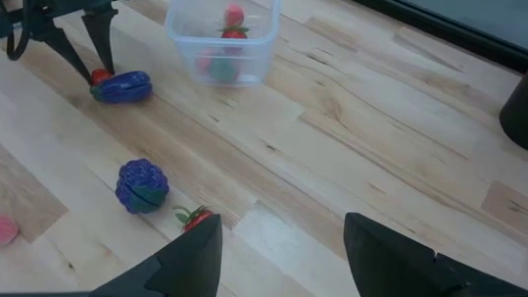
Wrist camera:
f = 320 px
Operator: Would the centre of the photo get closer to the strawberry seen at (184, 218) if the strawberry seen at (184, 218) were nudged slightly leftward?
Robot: no
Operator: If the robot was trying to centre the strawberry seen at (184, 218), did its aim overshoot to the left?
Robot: no
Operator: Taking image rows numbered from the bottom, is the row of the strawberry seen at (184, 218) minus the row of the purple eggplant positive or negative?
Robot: negative
